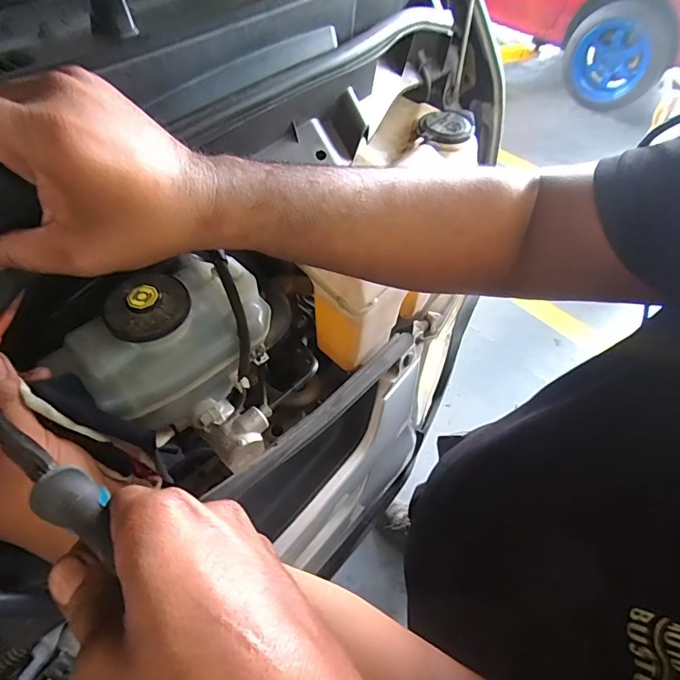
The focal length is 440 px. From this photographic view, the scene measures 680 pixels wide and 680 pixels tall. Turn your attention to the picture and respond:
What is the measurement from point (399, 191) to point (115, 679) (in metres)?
0.271

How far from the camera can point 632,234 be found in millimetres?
304

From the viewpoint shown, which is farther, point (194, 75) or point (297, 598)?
point (194, 75)

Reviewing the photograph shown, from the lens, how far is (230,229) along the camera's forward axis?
24.8cm

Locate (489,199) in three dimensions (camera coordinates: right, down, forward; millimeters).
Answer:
(102, -96, 301)

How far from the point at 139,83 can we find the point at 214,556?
26.6 centimetres

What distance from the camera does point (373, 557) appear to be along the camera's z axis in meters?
1.330

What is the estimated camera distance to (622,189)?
291mm

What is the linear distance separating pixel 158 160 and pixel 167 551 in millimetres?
176

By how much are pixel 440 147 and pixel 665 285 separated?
26.3 cm

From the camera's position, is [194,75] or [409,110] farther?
[409,110]

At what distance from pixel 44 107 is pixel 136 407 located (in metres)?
0.174

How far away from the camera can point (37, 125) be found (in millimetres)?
174

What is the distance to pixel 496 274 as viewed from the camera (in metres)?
0.336

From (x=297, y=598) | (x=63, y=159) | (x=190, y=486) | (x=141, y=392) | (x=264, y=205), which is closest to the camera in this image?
(x=297, y=598)

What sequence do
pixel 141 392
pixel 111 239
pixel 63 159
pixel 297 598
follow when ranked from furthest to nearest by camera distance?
1. pixel 141 392
2. pixel 111 239
3. pixel 63 159
4. pixel 297 598

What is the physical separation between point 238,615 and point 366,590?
129.8 cm

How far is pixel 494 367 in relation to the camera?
1.716m

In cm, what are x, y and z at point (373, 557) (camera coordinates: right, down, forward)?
(10.1, 65.0, 133.0)

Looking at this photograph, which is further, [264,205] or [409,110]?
[409,110]

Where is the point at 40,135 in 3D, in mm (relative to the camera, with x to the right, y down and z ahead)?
(-119, -81, 175)

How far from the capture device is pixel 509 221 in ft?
0.994

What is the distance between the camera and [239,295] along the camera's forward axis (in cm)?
31.1
